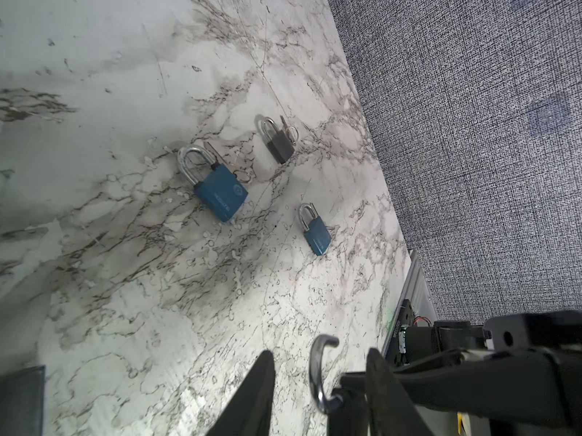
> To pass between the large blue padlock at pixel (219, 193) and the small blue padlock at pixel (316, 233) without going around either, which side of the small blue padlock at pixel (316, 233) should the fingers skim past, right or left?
Left.
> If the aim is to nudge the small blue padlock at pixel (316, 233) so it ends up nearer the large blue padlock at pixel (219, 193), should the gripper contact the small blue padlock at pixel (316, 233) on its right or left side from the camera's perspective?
Right.
